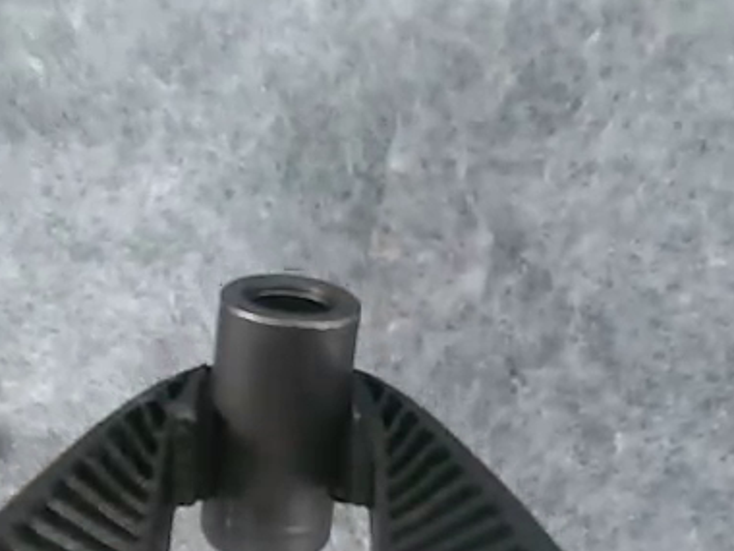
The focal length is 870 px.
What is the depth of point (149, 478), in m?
0.108
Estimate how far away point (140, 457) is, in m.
0.111
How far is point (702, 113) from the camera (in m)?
0.145
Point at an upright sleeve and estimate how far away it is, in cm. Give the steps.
Location: (281, 343)
Endpoints: (219, 414), (352, 423)
Size in the image = sqrt((352 - 219)^2 + (423 - 414)^2) = 133 px
True size: about 1.9 cm
Depth = focal length * true size / size in the image = 870 * 1.9 / 133 = 12.4 cm
